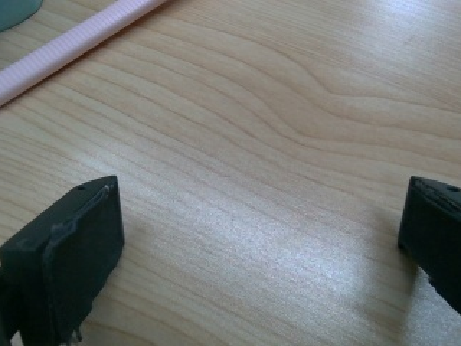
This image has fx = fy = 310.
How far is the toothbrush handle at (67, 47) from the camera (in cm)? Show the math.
True size ≈ 1.1 cm
Endpoints: (61, 36), (75, 59)
Size in the image = √((75 - 61)² + (59 - 36)²) = 27 px
Depth = focal length × true size / size in the image = 310 × 1.1 / 27 = 12.6 cm
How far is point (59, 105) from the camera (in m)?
0.126
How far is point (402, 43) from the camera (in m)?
0.142
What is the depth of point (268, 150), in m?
0.116
